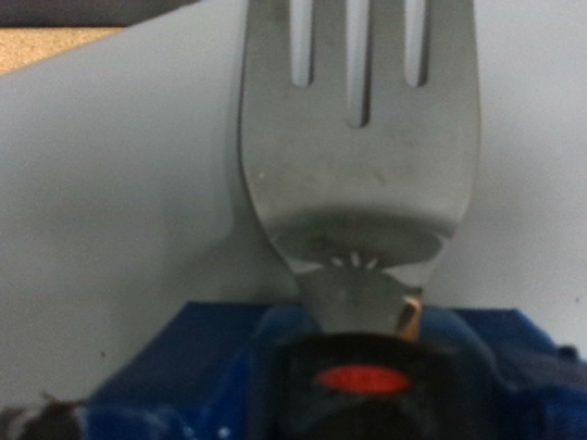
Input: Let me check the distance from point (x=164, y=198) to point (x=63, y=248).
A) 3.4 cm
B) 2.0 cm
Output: B) 2.0 cm
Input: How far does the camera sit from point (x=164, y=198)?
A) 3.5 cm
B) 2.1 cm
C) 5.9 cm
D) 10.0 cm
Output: D) 10.0 cm
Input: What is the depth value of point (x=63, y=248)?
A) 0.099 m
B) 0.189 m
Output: A) 0.099 m
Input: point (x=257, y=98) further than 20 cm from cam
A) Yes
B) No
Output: B) No
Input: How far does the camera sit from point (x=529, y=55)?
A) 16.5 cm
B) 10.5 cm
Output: B) 10.5 cm
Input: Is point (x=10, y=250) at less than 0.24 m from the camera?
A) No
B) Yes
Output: B) Yes
